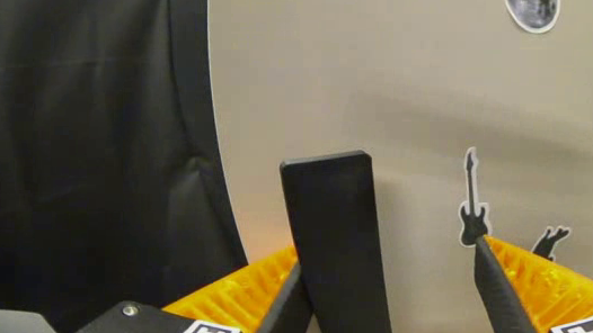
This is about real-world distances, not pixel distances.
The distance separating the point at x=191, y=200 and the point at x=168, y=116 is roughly 0.30 metres.
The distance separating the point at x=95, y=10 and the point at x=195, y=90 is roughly 0.43 metres.
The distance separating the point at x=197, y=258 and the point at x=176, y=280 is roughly 0.12 metres.
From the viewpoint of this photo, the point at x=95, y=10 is 0.90 metres away.
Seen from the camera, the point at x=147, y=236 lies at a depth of 1.07 metres.
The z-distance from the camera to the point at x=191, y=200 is 1.15 metres.
